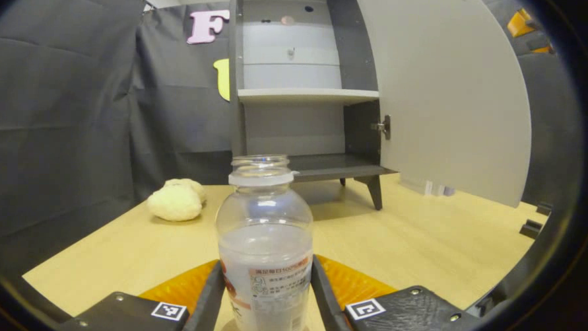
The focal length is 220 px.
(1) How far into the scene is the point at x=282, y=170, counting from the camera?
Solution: Depth: 11.8 cm.
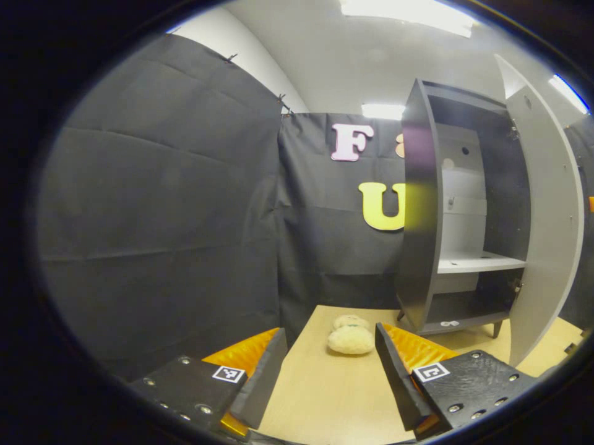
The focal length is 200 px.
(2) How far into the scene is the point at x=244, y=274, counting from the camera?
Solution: Depth: 88.7 cm.
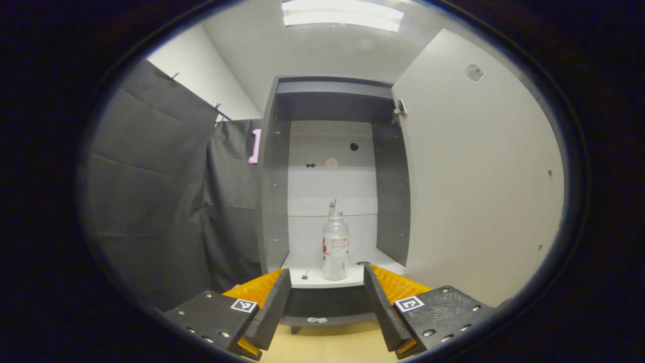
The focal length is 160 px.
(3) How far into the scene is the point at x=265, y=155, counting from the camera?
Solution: Depth: 35.1 cm.
